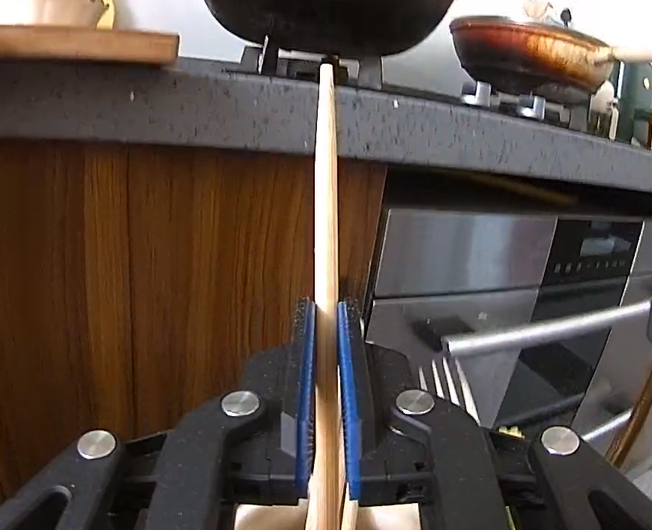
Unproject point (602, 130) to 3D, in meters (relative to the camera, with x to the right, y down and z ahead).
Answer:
(0.638, -0.289, 0.890)

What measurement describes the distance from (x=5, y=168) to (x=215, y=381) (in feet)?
0.730

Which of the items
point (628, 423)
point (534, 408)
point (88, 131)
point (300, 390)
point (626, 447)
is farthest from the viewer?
point (626, 447)

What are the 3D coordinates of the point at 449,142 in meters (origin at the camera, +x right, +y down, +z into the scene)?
(0.089, -0.086, 0.314)

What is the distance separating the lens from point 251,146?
0.267 metres

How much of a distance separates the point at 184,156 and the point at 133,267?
0.085 m

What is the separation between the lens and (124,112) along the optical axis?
0.233m

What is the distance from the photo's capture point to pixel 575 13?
98.9 centimetres

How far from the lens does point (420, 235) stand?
0.369m

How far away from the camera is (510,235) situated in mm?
406

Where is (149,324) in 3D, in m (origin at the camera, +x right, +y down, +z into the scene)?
(-0.127, 0.046, 0.317)

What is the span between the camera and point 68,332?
0.972ft

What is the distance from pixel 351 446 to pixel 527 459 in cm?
3.1

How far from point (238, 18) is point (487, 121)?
1.097ft

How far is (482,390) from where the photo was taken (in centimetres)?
47.5

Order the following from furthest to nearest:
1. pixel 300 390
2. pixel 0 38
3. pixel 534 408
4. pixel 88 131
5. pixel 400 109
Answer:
pixel 534 408
pixel 400 109
pixel 88 131
pixel 0 38
pixel 300 390

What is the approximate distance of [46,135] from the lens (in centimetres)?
22.2

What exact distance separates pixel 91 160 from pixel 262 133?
11.2 cm

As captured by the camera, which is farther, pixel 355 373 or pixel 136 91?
pixel 136 91

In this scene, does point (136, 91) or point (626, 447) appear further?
point (626, 447)

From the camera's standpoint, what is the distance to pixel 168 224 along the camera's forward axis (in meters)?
0.295

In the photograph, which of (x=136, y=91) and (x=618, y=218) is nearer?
(x=136, y=91)

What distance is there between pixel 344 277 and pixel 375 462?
285 millimetres
